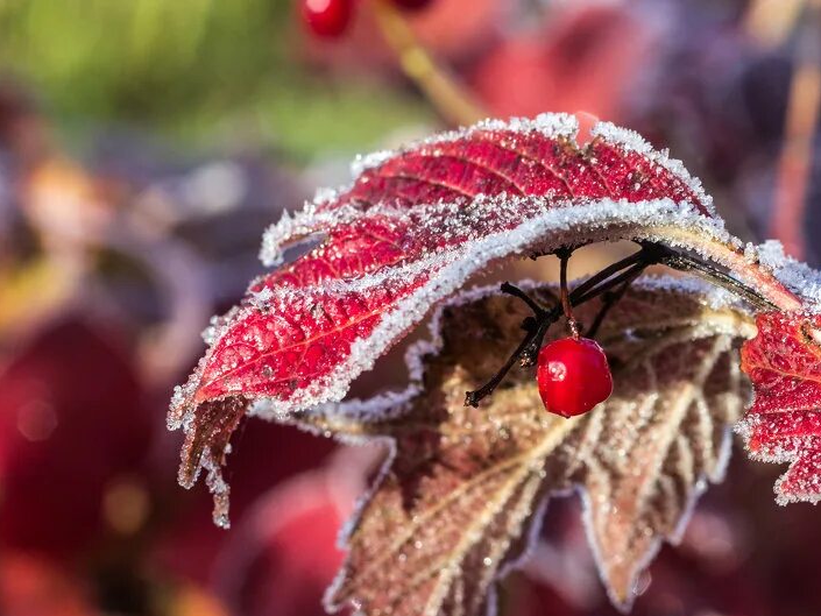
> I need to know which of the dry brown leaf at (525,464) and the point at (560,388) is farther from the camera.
Of the dry brown leaf at (525,464) and the point at (560,388), the more remote from the camera is the dry brown leaf at (525,464).
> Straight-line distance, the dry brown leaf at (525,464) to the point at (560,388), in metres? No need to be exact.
The distance from the dry brown leaf at (525,464) to the point at (560,388) is 0.03 m.
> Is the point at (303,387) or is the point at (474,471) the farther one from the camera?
In terms of distance to the camera, between the point at (303,387) and the point at (474,471) the larger belongs to the point at (474,471).
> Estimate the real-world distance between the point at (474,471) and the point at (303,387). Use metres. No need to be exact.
Straight-line distance, the point at (474,471) to the point at (303,387): 0.05 m.
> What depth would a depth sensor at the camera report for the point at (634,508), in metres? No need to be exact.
Looking through the camera, the point at (634,508) is about 0.26 m away.
